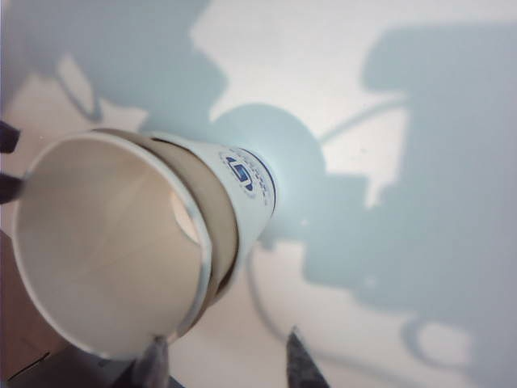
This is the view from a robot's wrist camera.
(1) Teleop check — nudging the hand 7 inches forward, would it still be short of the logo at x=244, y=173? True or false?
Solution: False.
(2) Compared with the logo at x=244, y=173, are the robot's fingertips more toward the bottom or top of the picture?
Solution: Bottom.
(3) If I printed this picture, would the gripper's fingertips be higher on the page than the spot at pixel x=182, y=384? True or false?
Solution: True.
